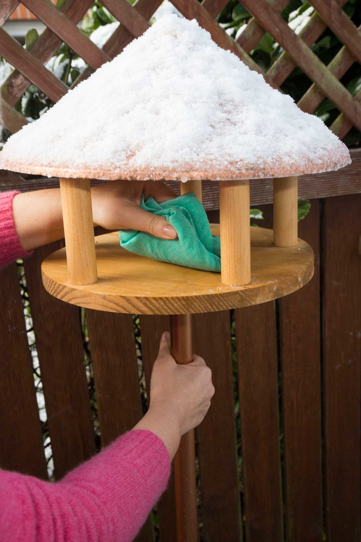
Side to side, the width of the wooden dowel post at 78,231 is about 3 centimeters.
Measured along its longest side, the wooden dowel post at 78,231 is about 12 centimeters.
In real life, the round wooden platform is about 31 centimeters long.
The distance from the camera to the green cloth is 85 centimeters.
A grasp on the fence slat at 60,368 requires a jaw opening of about 8 centimeters.
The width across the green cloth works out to 12 centimeters.
